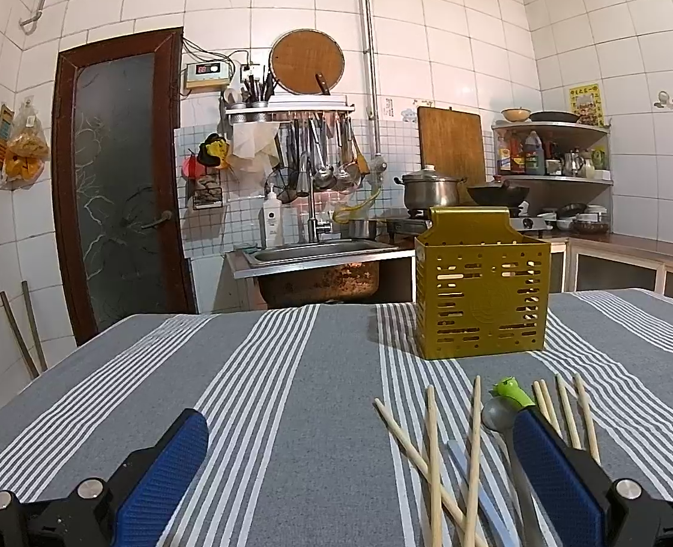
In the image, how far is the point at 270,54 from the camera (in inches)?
60.56

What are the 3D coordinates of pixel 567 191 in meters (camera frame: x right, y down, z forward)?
(1.489, -0.575, 2.054)

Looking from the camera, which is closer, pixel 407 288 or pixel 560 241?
pixel 407 288

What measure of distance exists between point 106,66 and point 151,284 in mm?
1105

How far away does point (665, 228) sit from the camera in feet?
4.669

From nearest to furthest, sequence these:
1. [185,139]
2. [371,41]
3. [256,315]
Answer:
1. [256,315]
2. [185,139]
3. [371,41]

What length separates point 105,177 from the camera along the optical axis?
142.3 cm

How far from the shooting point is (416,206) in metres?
1.545

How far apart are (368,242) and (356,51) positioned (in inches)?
40.44

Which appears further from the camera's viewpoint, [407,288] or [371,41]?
[371,41]

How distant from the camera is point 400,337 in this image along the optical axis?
468 millimetres

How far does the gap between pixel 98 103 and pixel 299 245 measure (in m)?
1.215

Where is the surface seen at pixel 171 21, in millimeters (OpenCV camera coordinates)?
(-807, -1236, 1358)

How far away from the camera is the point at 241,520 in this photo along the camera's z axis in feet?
0.608

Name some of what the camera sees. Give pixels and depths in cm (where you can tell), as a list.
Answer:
- sink (323, 262): 117.3 cm
- grey spoon (524, 496)
- yellow perforated utensil holder (482, 298): 38.7 cm

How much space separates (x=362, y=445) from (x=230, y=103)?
1590 mm

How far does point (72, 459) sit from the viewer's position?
22.8cm

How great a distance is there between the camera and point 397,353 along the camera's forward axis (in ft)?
1.372
